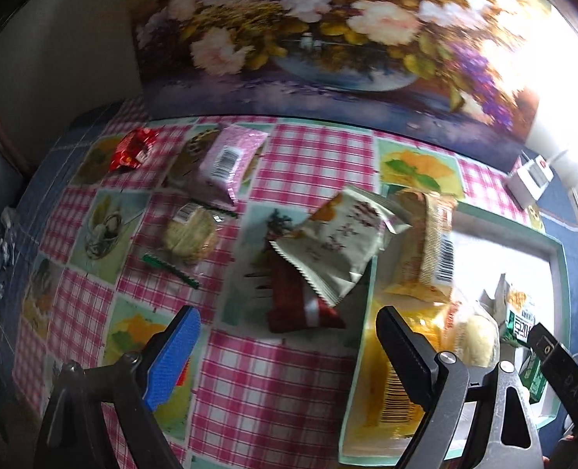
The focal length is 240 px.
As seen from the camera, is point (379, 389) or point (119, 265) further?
point (119, 265)

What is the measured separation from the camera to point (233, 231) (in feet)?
0.72

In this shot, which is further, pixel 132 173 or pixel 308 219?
pixel 132 173

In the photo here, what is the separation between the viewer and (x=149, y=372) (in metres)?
0.06

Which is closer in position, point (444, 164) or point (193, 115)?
point (444, 164)

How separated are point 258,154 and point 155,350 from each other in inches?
9.19

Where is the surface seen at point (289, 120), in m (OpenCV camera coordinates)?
(0.000, -0.149, 0.287)

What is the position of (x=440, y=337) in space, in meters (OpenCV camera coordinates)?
(0.106, 0.070, 0.131)

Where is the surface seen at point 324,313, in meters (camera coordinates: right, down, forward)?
(0.025, 0.055, 0.161)

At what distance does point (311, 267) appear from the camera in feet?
0.54

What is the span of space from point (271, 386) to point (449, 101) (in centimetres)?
35.5

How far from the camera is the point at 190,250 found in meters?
0.19

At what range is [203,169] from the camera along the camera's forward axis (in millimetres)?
209

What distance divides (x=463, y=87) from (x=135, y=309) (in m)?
0.44

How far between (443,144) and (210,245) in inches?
12.14

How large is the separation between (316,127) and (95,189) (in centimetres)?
33.2

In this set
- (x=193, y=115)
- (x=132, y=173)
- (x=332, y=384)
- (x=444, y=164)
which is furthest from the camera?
(x=193, y=115)

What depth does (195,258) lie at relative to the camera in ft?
0.64

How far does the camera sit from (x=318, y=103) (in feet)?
0.87

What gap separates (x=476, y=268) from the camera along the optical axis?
7.22 inches

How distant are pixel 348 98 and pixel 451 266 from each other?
220mm

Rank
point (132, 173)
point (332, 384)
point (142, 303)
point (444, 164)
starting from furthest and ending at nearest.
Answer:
point (132, 173) > point (444, 164) > point (142, 303) > point (332, 384)

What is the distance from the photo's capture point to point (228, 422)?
0.14 m
